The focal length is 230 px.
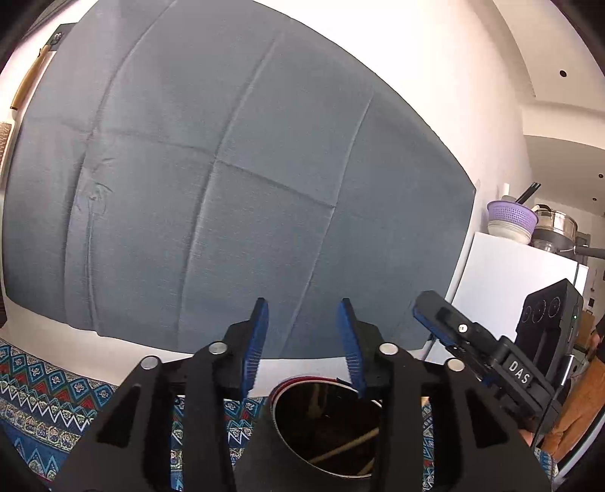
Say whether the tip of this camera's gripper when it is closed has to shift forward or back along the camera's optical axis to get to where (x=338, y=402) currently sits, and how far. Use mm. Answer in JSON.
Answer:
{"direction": "forward", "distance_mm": 38}

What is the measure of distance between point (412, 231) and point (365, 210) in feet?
0.565

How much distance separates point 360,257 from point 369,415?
0.324m

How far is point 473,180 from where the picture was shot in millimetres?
644

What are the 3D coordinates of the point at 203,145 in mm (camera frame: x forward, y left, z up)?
(273, 132, 137)

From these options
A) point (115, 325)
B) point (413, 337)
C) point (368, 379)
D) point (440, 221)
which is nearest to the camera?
point (368, 379)

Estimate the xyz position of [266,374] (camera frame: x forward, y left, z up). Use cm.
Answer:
(40.0, 6.9, -24.6)

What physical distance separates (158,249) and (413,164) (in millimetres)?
529

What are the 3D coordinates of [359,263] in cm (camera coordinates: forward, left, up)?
(45.0, -11.4, -3.3)

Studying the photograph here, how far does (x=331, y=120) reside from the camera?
351 millimetres

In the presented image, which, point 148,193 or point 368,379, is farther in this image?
point 148,193

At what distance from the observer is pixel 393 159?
1.426 ft

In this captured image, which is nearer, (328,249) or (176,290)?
(176,290)

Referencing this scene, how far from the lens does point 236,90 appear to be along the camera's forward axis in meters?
0.271

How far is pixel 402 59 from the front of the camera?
38.6 cm

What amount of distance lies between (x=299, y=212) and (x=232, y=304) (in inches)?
7.02

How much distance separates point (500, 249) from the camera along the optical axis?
2.019 feet

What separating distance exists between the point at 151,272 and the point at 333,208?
0.308 metres

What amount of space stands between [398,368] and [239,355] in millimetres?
58

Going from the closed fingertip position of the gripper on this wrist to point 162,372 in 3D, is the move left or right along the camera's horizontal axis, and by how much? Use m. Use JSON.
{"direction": "left", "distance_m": 0.051}

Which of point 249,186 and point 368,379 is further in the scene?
point 249,186

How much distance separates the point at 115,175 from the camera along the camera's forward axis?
0.225 m

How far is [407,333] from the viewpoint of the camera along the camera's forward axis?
0.635 metres

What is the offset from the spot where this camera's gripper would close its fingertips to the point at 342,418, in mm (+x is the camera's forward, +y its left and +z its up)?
(35, -37, -119)

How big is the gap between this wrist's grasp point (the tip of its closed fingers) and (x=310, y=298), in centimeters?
29.1

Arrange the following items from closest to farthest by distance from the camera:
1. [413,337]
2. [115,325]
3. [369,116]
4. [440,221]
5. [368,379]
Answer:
[368,379] → [115,325] → [369,116] → [440,221] → [413,337]

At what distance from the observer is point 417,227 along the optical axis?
0.522 m
